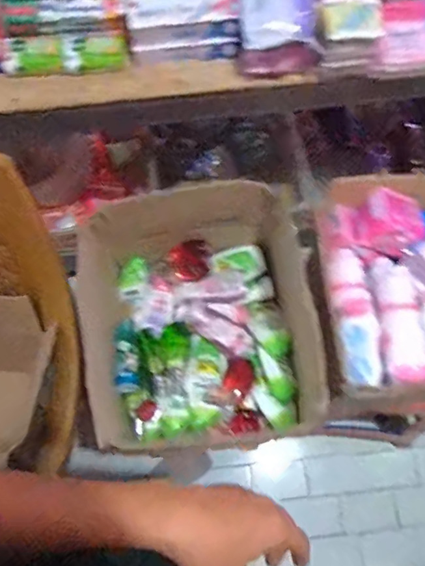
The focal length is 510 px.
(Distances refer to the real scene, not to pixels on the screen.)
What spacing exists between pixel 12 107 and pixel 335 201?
50.3 centimetres

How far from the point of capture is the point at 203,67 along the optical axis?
0.789m

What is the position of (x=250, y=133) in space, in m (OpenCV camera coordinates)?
(0.111, -0.430, 1.468)

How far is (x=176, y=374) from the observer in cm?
84.9

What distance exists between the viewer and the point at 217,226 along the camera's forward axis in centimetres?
86.3

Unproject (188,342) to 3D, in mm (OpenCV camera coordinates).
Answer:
(-41, 104, 875)

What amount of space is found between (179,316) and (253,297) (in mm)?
138

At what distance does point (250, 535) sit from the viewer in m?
0.393

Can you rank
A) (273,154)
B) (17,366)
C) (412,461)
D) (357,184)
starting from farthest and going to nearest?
(273,154), (412,461), (17,366), (357,184)

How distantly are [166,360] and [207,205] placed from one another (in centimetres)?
27.0

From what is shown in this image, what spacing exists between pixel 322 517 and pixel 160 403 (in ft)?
2.334

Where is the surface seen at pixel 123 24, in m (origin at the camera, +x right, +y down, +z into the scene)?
(-0.130, -0.383, 0.762)

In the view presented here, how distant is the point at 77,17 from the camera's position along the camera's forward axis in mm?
771

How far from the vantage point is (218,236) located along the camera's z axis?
2.920 ft

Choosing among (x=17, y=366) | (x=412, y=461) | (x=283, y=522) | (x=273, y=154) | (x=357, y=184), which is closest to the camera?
(x=283, y=522)

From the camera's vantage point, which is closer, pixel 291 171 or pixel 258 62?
pixel 258 62

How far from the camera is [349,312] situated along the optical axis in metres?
0.690

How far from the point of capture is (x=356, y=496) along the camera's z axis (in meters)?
1.330

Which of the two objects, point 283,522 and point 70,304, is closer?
point 283,522

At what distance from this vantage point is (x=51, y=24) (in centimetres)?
77.0

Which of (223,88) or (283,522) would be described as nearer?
(283,522)

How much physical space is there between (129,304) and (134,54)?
40.6 cm

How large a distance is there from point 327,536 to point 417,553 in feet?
0.780
